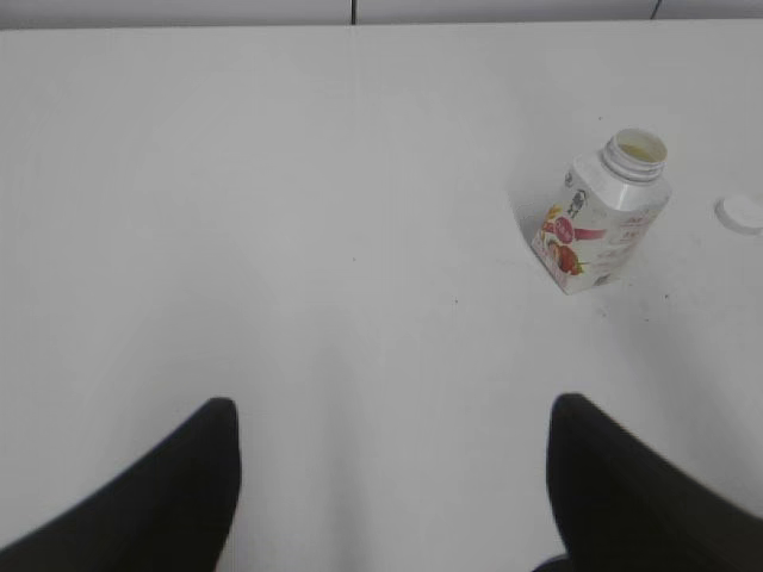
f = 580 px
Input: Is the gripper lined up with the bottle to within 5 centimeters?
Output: No
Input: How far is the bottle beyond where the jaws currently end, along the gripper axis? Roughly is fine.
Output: 24 centimeters
